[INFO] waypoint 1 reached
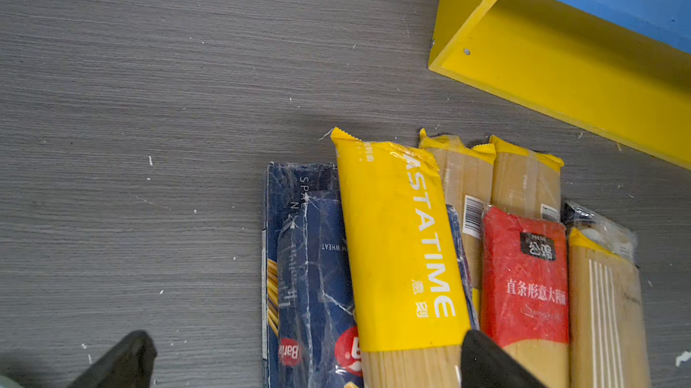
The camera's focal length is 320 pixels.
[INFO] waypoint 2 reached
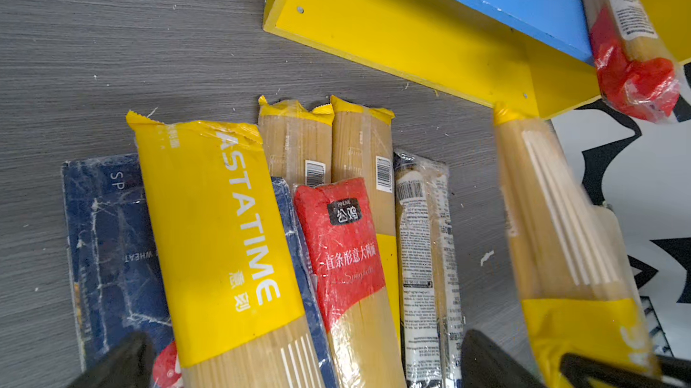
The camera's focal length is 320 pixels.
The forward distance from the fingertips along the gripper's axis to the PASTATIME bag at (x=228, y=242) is 101 millimetres.
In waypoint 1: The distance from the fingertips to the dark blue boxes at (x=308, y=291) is 124 millimetres.
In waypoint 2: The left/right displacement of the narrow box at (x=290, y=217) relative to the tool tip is 6 millimetres to the left.
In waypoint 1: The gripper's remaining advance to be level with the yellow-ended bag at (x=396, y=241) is 116 millimetres.
